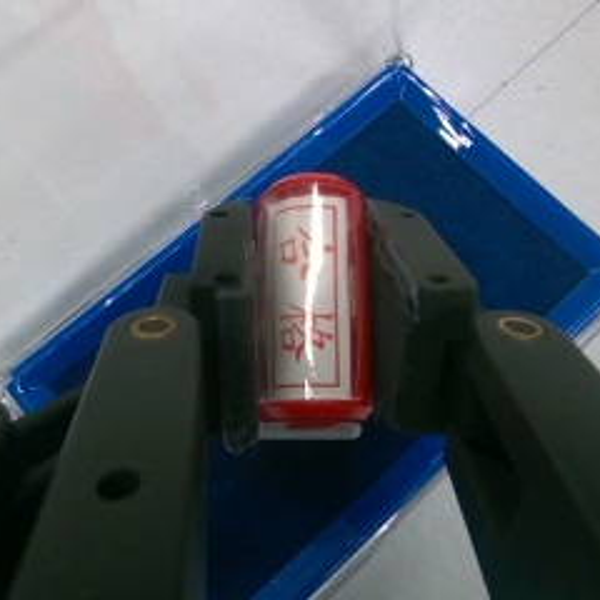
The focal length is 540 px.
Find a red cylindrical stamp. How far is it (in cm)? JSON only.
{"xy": [311, 268], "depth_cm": 10.2}
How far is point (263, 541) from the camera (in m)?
0.119
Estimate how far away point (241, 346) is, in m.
0.085
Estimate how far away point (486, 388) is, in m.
0.073
